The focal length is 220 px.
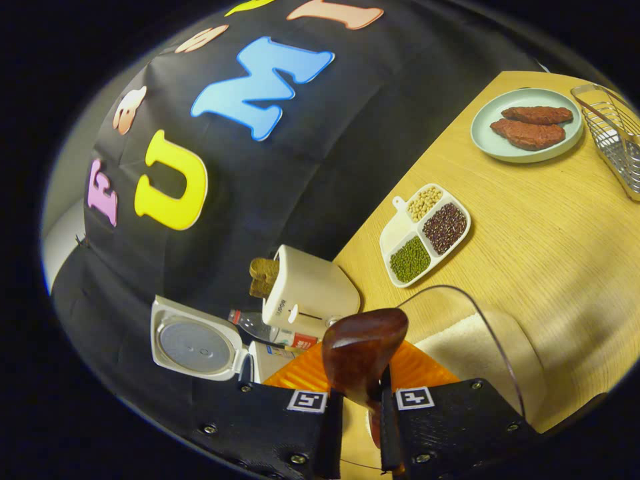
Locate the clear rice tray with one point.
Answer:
[484,347]

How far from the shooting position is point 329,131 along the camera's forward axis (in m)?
0.469

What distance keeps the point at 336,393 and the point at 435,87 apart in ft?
2.173

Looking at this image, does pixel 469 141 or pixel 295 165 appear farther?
pixel 295 165

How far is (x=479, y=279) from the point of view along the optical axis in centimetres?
19.0

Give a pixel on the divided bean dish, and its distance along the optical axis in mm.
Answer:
(424, 235), 292 mm

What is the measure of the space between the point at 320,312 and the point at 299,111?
1.664 feet

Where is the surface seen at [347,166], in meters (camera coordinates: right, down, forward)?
(0.064, -0.212, 0.516)

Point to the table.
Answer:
[564,233]

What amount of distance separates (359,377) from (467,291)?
0.199m

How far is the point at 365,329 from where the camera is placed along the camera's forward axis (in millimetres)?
69

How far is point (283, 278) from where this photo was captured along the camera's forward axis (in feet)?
1.091

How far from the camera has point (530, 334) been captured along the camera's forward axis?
0.102m

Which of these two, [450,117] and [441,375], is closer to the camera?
[441,375]

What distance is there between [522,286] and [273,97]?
24.93 inches

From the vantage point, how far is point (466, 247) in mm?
229

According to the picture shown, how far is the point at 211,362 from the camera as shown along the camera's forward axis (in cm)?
43.7

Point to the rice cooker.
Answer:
(203,347)

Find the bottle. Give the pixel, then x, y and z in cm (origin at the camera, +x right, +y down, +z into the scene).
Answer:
(264, 328), at (-11.6, 19.3, 38.4)

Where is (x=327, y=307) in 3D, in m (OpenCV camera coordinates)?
(0.009, 0.128, 0.346)

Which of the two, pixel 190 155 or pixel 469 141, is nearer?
pixel 469 141

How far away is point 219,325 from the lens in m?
0.414

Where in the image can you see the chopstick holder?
(621,150)
